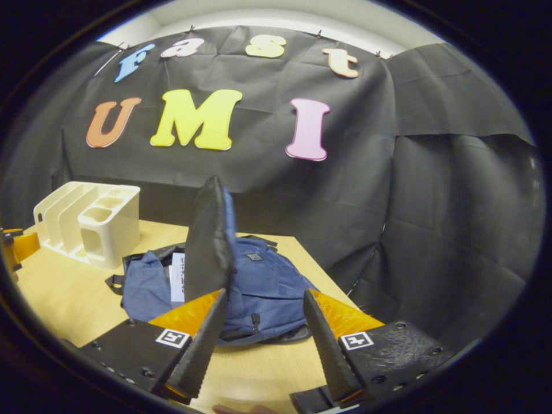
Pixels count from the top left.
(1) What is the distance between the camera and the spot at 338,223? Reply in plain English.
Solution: 78.8 cm from the camera.
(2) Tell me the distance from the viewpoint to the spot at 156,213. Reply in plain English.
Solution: 67.2 cm or so.
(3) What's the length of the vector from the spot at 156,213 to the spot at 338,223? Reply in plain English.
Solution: Straight line: 78.0 cm.
